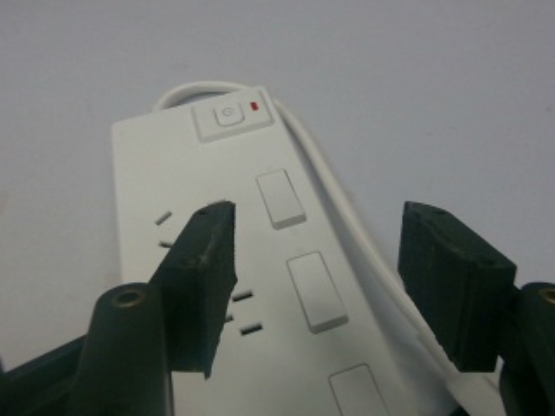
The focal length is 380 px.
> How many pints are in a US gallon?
Eight pints
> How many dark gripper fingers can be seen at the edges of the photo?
There are two gripper fingers.
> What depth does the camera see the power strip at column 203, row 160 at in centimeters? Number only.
17.8
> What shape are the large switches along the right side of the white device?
Rectangular
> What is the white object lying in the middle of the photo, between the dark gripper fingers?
A power strip
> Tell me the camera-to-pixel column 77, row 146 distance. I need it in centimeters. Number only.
22.2
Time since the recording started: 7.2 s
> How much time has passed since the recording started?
7.2 seconds have passed since the recording started.
